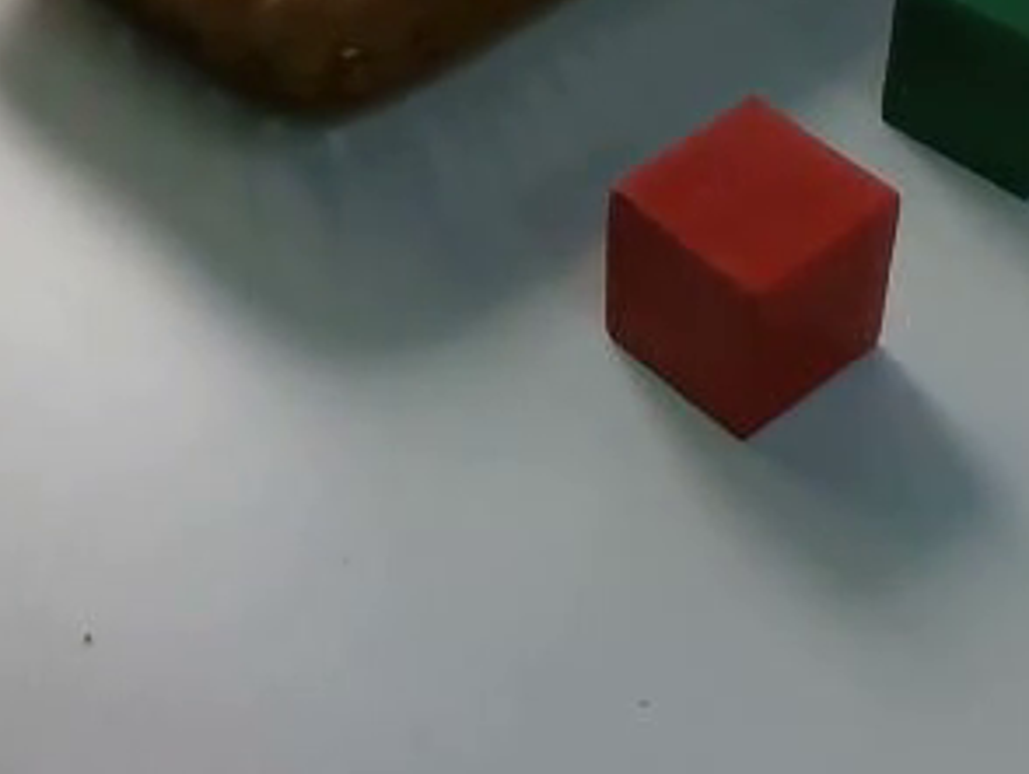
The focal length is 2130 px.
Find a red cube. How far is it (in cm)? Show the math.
Pixel: (754, 264)
Endpoints: (661, 376), (833, 151)
Size in pixels = √((833 - 661)² + (376 - 151)²) = 283 px
Physical size ≈ 6.8 cm
Depth = focal length · physical size / size in pixels = 2130 · 6.8 / 283 = 51.2 cm
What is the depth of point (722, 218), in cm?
48.9
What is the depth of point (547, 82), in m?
0.600
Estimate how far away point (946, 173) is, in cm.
57.2
